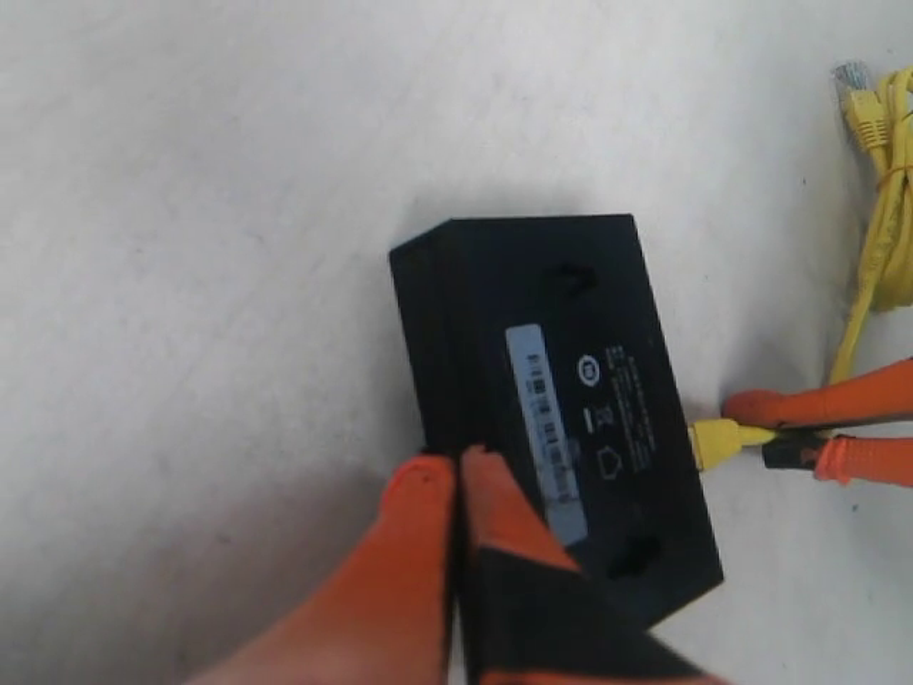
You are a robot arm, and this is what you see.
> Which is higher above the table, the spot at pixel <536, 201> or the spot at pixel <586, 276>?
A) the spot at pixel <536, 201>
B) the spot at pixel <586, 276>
B
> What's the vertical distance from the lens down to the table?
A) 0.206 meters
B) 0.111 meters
B
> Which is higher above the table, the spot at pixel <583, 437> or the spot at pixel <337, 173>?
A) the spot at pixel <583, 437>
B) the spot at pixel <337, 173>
A
